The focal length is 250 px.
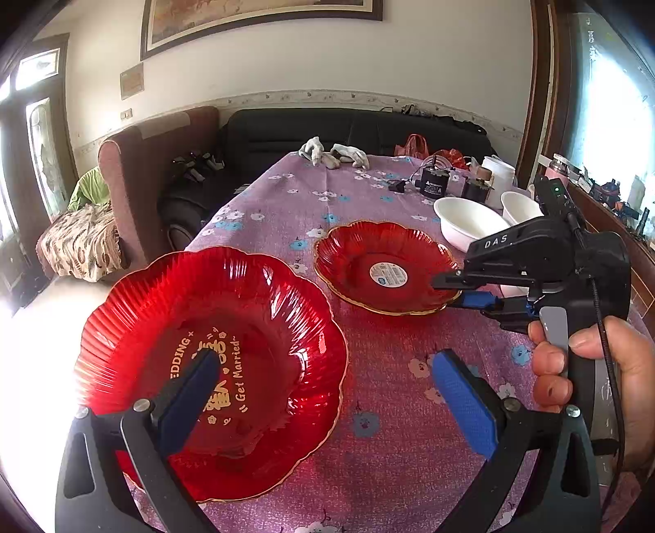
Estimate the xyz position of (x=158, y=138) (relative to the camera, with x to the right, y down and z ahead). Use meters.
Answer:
(-0.853, -0.693, 0.918)

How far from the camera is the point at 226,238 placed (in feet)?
1.009

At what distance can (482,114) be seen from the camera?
1317mm

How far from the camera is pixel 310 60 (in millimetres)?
1226

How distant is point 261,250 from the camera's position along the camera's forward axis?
0.996 ft

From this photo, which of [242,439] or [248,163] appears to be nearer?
[242,439]

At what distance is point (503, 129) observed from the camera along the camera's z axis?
1.347m

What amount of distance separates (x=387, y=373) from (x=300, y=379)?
69 millimetres

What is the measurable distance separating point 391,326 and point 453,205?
0.259m

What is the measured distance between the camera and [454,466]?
122 millimetres

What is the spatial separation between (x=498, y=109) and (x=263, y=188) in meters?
1.975

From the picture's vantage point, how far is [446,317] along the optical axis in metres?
0.232

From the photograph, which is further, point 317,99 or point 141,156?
point 317,99

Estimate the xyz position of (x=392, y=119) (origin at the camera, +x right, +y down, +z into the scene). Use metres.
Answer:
(0.408, -0.969, 1.304)

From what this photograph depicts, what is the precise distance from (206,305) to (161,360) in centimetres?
6.6

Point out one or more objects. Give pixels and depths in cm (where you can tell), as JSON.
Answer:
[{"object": "framed painting", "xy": [262, 16]}, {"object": "table", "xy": [368, 197], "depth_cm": 44.9}, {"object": "brown armchair", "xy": [151, 172], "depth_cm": 94.8}, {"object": "black sofa", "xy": [351, 131], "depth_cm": 133.6}]

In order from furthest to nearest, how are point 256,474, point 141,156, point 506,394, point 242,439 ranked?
1. point 141,156
2. point 506,394
3. point 242,439
4. point 256,474

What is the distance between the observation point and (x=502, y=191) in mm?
446
